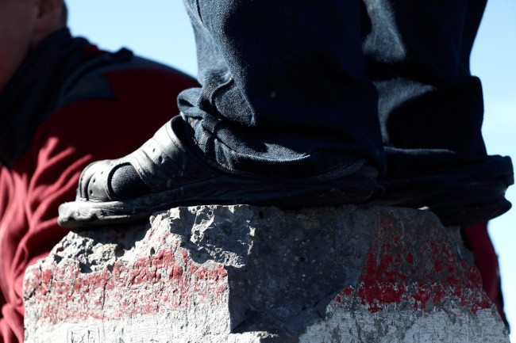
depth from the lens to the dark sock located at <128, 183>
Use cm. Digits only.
111.5
